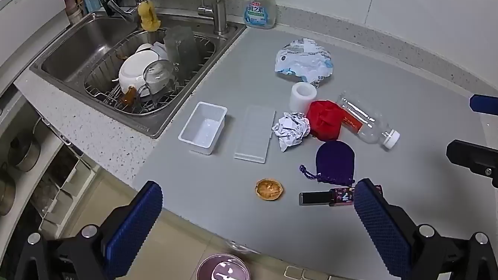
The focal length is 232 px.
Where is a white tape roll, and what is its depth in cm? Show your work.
Position in the image: (303, 94)
Edges: (290, 95), (314, 100)
Apparent size = √((314 − 290)² + (100 − 95)²) = 25 px
Real size ≈ 4.1 cm
Distance from the camera = focal length × real size ÷ apparent size = 232 × 4.1 ÷ 25 = 38.0 cm
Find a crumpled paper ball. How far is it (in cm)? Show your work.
Position in the image: (291, 129)
Edges: (276, 136), (308, 120)
Apparent size = √((308 − 276)² + (136 − 120)²) = 36 px
Real size ≈ 5.5 cm
Distance from the camera = focal length × real size ÷ apparent size = 232 × 5.5 ÷ 36 = 35.4 cm
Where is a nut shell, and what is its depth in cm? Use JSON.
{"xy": [269, 189], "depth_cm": 31.8}
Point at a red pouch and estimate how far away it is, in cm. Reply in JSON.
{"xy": [326, 119], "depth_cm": 33.9}
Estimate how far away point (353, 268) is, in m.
0.25
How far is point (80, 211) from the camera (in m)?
1.01
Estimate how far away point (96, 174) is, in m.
1.13
